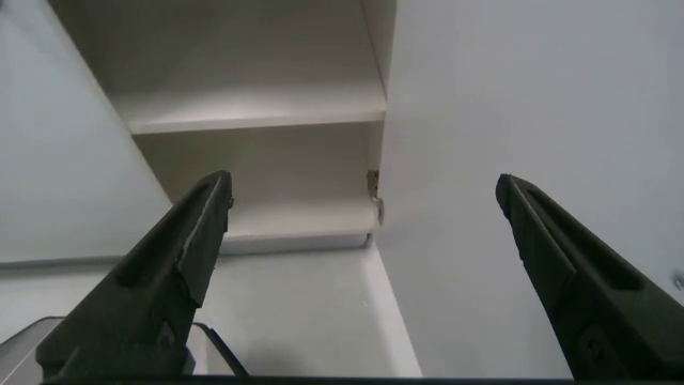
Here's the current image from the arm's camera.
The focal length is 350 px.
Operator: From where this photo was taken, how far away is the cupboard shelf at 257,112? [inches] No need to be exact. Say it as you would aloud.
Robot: nineteen inches
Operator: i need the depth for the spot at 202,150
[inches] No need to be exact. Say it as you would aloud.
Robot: thirty-two inches
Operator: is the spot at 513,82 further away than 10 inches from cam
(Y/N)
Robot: N
